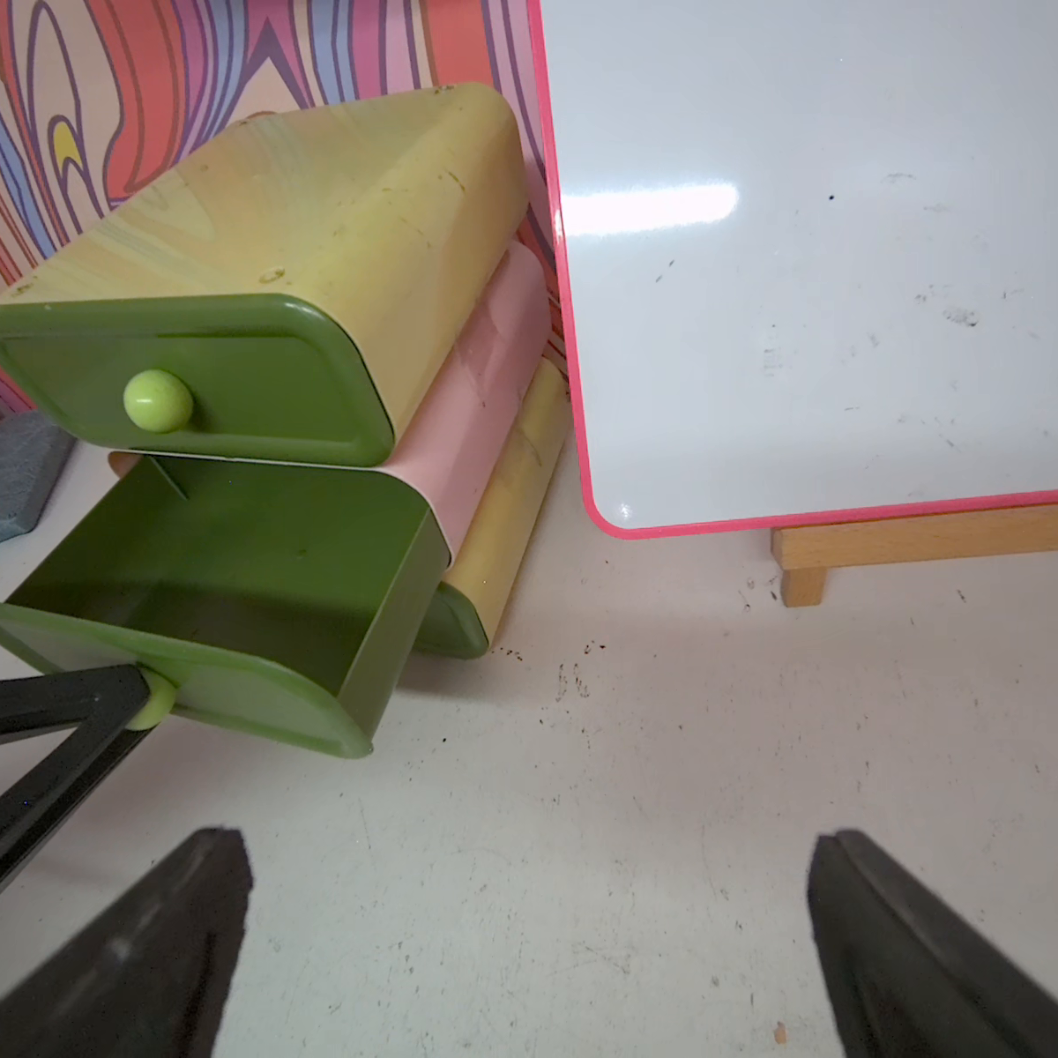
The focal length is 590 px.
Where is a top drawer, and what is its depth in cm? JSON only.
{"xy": [281, 280], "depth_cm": 20.8}
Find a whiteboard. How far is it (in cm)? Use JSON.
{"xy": [964, 255], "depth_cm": 27.4}
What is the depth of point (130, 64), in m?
0.431
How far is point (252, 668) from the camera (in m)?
0.210
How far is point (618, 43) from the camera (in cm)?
26.7
